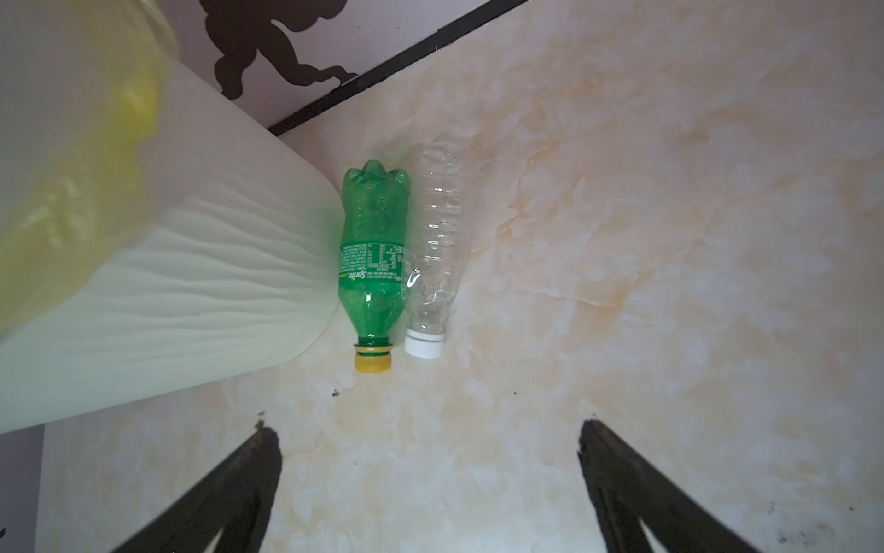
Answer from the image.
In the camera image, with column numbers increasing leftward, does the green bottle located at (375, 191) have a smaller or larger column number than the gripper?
larger

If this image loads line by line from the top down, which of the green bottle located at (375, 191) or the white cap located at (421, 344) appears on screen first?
the green bottle

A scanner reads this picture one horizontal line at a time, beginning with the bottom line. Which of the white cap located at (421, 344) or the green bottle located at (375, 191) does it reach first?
the white cap

